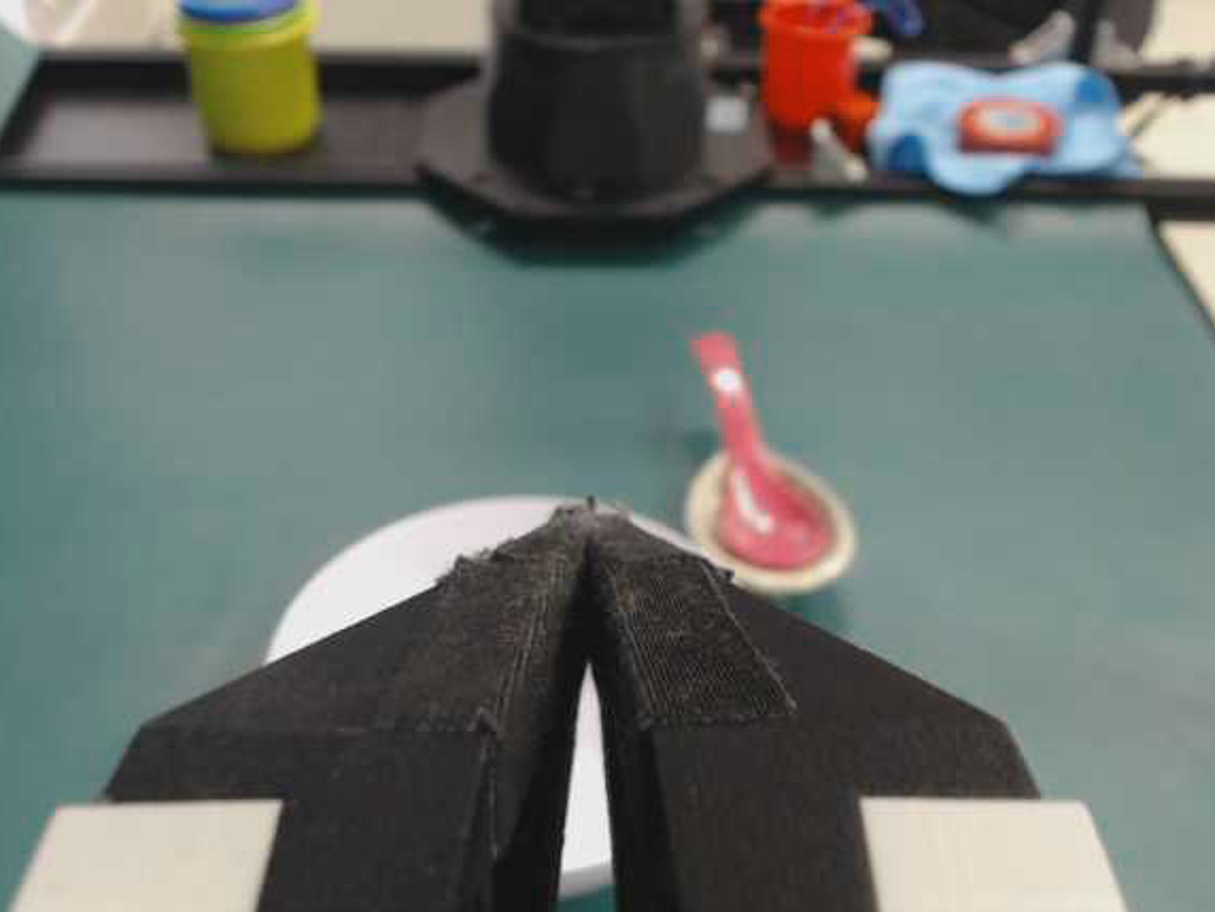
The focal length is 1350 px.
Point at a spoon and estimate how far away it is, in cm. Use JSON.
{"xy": [746, 466], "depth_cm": 57.3}
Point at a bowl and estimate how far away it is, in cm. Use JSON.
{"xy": [803, 558], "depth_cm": 54.6}
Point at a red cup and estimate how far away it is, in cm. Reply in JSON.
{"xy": [810, 60], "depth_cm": 90.3}
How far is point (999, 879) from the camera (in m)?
0.060
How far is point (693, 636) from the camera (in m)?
0.085
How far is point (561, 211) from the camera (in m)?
0.796
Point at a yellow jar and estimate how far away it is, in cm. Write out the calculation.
Location: (251, 75)
Edges: (190, 77), (317, 77)
Size in the image = 317 − 190 = 127 px
True size ≈ 8.1 cm
Distance from the camera = focal length × true size / size in the image = 1350 × 8.1 / 127 = 86.1 cm
